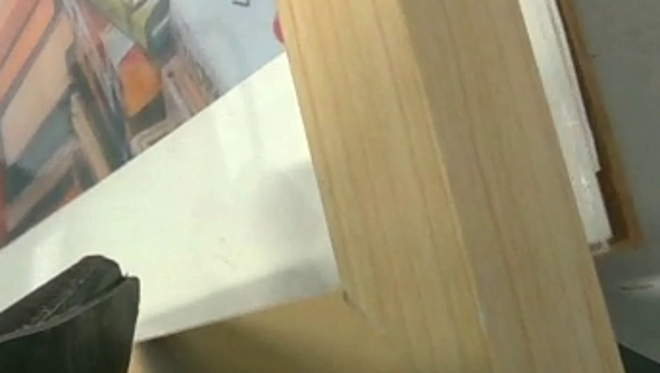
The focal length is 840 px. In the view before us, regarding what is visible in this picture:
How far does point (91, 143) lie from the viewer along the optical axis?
0.249 meters

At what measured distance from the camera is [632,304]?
141 mm

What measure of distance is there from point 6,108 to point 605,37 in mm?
228

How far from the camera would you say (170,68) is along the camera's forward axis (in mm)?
213

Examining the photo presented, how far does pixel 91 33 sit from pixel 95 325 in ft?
0.474

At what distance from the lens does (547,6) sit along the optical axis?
0.138 metres

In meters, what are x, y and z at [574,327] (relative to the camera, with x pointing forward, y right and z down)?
(0.079, 0.023, 0.013)

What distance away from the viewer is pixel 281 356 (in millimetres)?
115

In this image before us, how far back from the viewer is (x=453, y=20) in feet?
0.282

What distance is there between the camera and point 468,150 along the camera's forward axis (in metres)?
0.082

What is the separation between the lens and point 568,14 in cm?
14.2

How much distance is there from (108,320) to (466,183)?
7.1 centimetres

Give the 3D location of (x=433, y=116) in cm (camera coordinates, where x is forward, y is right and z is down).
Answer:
(8.2, 1.0, -0.7)

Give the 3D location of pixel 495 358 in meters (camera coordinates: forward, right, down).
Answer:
(0.077, 0.015, 0.016)

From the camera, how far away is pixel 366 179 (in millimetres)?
93
